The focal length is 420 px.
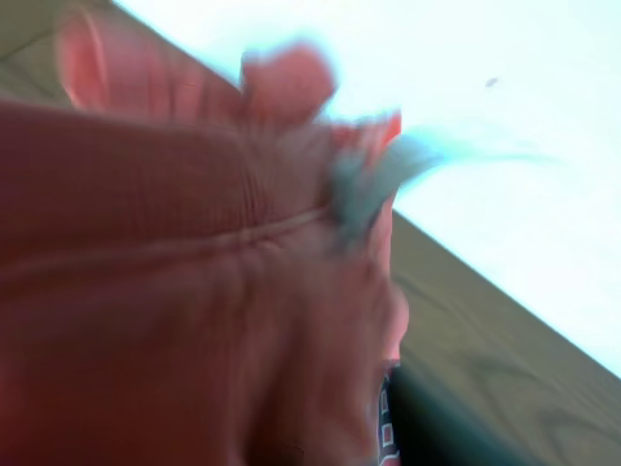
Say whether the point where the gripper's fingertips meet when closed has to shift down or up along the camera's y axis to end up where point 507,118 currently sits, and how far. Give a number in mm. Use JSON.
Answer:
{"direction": "up", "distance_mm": 123}

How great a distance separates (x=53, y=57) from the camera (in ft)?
1.275

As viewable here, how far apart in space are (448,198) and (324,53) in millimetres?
179

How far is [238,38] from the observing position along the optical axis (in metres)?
0.407

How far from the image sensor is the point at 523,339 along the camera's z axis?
0.451 meters

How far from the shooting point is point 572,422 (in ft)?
1.410

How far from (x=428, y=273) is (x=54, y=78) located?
0.414m

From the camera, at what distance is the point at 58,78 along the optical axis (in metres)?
0.380

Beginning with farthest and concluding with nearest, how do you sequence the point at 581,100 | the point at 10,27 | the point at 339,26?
the point at 10,27
the point at 339,26
the point at 581,100

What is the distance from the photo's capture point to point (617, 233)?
0.358 meters

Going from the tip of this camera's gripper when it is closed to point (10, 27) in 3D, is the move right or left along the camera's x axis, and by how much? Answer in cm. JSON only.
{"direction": "left", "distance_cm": 28.5}

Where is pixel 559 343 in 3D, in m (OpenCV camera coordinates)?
(0.267, 0.119, 0.469)

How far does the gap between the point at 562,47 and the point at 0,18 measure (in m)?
0.488

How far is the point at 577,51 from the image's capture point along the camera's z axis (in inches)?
11.42

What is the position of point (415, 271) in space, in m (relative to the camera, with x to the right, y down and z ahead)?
(0.106, 0.039, 0.437)

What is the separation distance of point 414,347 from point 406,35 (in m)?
0.269

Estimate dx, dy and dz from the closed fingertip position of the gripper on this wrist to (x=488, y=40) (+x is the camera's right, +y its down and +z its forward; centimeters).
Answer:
(13.4, -17.1, 21.3)

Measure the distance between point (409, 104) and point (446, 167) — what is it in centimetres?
6.9

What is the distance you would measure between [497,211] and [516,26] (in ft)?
0.533

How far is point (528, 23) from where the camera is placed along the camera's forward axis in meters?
0.292

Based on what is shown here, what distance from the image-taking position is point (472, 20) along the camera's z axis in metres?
0.304

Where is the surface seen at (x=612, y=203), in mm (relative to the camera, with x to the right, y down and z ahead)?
(236, -23, 343)

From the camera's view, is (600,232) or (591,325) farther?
(591,325)

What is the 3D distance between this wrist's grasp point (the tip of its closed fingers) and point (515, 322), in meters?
0.430

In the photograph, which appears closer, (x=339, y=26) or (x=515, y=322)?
(x=339, y=26)

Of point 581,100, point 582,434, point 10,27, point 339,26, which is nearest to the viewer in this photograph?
point 581,100
